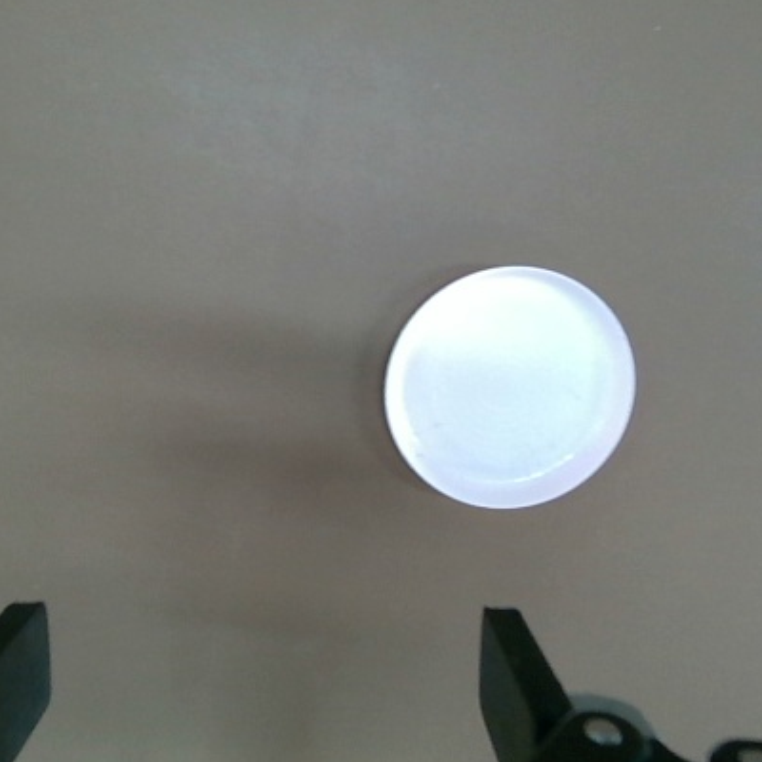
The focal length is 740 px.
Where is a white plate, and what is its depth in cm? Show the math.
Pixel: (509, 385)
Edge pixels: (383, 388), (635, 388)
Apparent span = 635 - 383 = 252 px
Real span ~ 19.0 cm
Distance from the camera = focal length * real span / apparent span = 740 * 19.0 / 252 = 55.8 cm
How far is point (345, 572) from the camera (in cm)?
59.4
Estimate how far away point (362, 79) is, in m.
0.522
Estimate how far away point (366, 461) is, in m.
0.577
